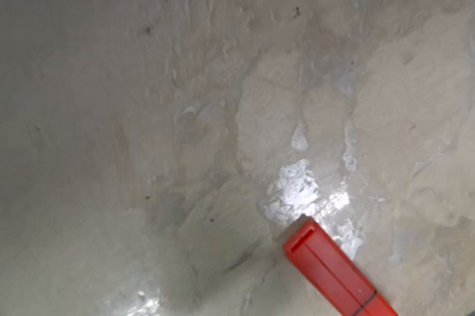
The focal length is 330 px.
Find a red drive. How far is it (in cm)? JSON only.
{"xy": [312, 251], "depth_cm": 12.6}
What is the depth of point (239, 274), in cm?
12.6
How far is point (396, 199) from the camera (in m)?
0.133
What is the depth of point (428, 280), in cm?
14.2
